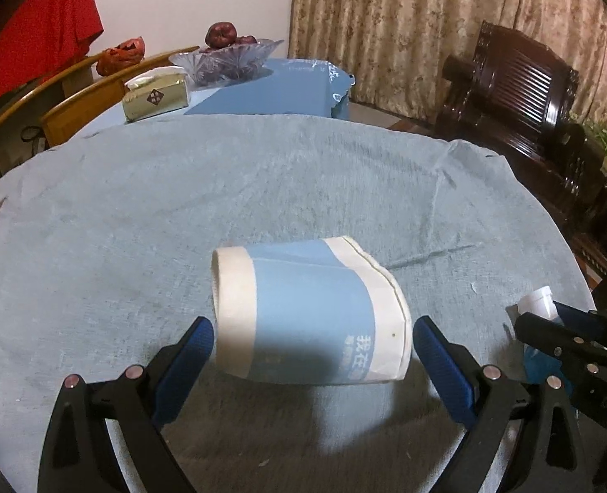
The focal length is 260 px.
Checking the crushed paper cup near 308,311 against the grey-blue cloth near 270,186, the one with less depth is the crushed paper cup.
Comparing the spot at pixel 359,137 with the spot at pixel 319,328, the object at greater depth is the spot at pixel 359,137.
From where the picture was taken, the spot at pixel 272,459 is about 0.080 m away.
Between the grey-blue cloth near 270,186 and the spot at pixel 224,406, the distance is 0.158 m.
